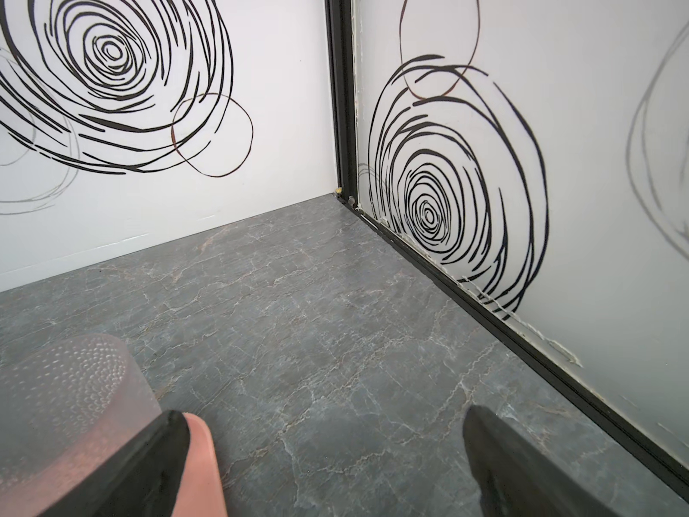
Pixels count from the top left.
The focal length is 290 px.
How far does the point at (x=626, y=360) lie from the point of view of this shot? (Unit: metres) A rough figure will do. Approximately 0.24 metres.
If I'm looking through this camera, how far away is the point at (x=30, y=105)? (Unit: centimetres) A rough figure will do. 34 centimetres or so.
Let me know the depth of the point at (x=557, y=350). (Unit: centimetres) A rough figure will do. 29 centimetres or so.
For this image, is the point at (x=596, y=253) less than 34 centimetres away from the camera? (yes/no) yes
